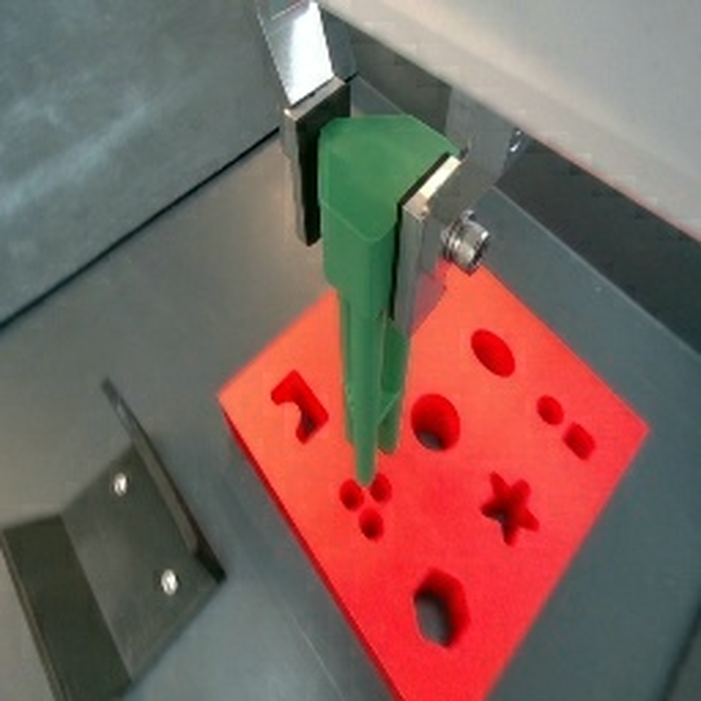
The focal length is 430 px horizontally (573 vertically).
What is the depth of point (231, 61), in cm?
49.1
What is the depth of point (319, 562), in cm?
27.5
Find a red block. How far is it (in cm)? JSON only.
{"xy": [513, 450], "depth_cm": 30.3}
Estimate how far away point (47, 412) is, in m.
0.371
